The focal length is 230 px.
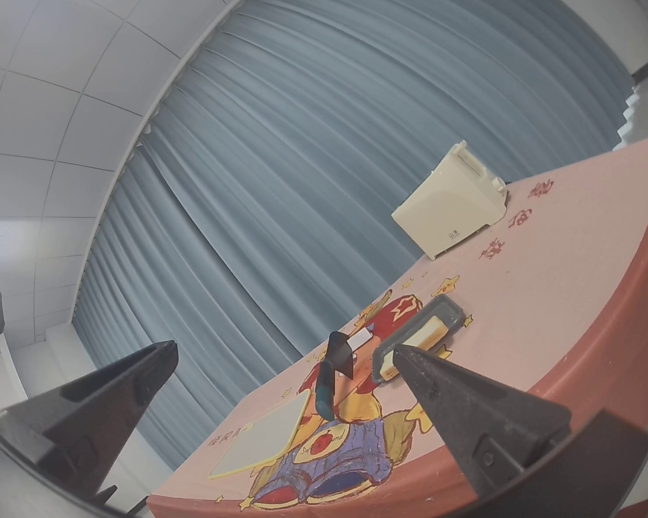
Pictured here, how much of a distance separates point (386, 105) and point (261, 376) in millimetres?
1820

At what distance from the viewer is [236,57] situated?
3.851 feet

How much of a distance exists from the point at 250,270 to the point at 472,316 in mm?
1227

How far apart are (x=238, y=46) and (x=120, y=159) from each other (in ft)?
4.756

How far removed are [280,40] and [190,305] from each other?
6.474 feet

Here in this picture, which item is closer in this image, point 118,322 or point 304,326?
point 304,326

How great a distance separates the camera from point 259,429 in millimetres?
449

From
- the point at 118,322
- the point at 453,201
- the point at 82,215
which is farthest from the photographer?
the point at 118,322

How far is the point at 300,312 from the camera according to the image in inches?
51.21

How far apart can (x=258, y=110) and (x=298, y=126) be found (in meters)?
0.308

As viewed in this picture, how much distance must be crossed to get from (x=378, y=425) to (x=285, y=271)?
109.8 centimetres

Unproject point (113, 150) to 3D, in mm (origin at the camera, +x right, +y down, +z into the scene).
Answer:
(-1797, -915, 1331)

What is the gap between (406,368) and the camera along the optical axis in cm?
9.1

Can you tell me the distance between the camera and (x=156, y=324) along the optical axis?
1.622m

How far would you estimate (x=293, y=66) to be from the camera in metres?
1.112

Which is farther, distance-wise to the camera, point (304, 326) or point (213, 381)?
point (213, 381)

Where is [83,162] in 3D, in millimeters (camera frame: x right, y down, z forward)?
(-1960, -757, 1149)

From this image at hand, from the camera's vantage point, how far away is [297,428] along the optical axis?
355 mm

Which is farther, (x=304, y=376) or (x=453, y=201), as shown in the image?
(x=304, y=376)

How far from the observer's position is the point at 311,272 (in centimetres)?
125.9

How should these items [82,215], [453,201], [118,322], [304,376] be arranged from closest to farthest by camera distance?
[453,201], [304,376], [82,215], [118,322]

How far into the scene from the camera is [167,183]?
4.613 ft

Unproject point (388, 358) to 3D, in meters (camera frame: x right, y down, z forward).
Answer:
(0.092, 0.141, 0.313)
